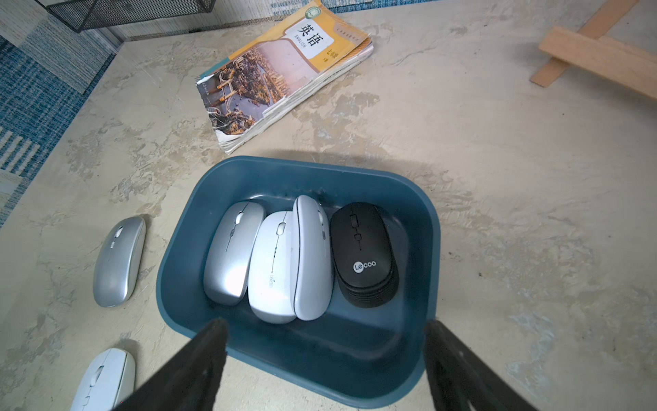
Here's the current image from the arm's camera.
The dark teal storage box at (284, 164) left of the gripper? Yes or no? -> yes
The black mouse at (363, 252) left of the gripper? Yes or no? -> no
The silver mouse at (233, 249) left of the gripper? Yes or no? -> yes
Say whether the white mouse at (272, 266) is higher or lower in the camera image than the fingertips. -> higher
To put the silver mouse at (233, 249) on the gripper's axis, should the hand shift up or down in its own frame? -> down
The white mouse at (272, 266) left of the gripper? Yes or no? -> yes
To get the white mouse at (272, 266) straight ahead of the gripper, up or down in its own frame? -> down
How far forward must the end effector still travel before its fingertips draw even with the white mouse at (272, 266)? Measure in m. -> 0.120 m
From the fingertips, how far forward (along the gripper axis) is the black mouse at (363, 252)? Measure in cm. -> 11.3 cm
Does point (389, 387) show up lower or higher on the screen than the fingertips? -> lower
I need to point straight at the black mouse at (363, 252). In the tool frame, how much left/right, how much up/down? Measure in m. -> 0.035 m to the right, then 0.048 m down
